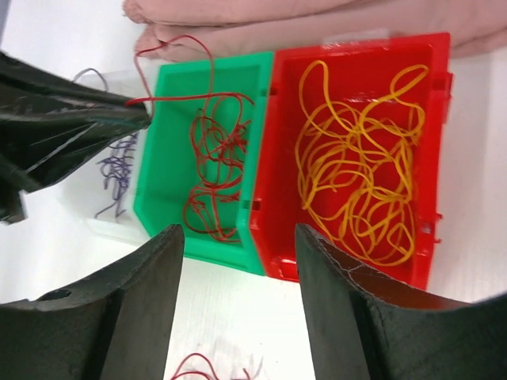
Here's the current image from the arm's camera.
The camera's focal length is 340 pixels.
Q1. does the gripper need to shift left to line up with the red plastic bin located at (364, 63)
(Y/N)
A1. N

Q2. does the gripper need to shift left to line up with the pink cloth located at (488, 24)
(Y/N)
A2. N

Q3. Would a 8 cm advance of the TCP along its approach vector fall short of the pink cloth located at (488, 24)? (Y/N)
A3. Y

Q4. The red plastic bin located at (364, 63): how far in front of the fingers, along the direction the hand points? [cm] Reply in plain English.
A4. Along the tool axis, the red plastic bin located at (364, 63) sits beyond the tool tip by 14.3 cm.

